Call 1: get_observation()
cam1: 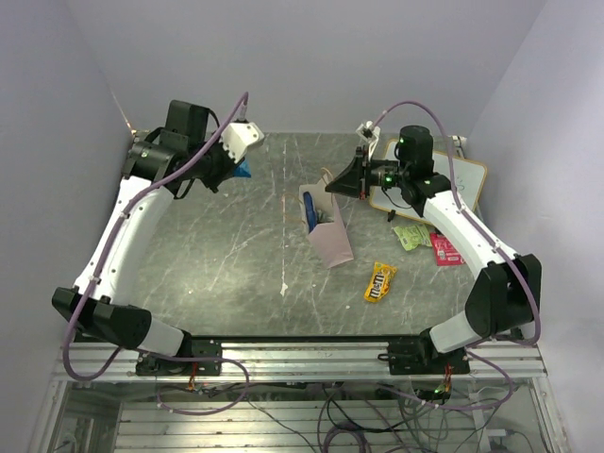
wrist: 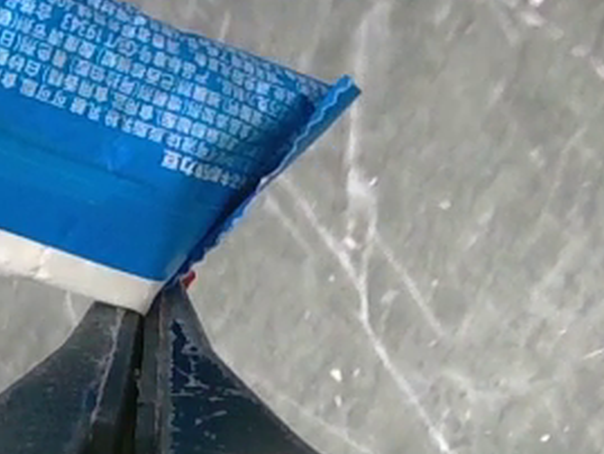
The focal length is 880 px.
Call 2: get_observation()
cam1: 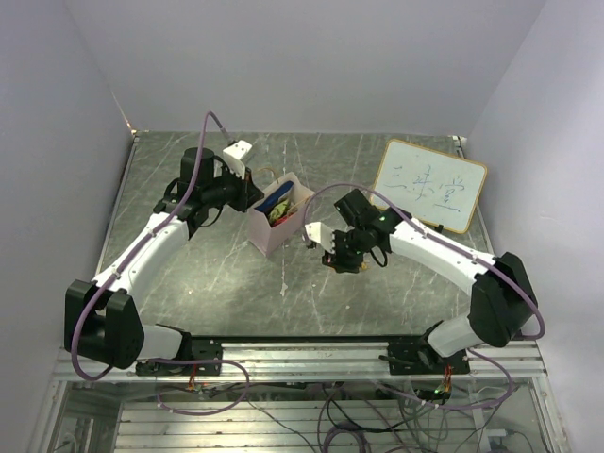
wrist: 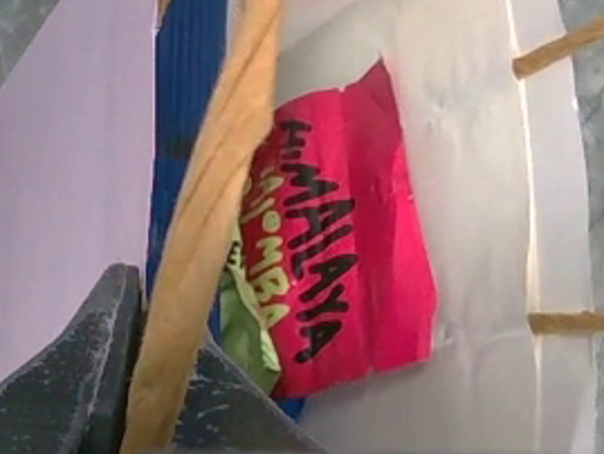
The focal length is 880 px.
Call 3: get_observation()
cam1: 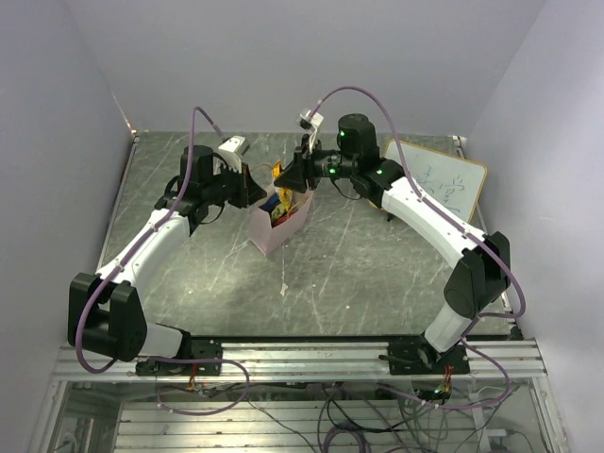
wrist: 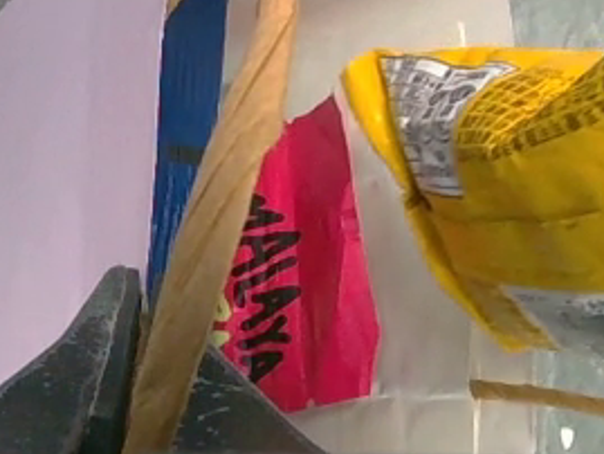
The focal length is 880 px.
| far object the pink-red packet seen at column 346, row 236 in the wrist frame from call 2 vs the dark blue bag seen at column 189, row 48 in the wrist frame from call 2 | the pink-red packet |
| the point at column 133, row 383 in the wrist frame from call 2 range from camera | 0.099 m |
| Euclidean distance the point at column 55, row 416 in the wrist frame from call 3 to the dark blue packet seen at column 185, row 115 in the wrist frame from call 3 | 0.104 m |
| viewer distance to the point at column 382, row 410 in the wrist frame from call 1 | 0.452 m |
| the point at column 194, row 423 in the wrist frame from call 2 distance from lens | 0.085 m |
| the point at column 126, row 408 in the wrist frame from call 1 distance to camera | 0.096 m |
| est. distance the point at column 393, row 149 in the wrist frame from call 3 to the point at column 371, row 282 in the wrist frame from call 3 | 0.074 m |
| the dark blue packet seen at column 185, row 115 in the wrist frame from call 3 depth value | 0.180 m |
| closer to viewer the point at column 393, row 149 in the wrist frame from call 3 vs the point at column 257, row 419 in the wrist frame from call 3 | the point at column 257, row 419 in the wrist frame from call 3 |
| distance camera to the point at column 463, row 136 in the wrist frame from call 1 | 0.430 m |
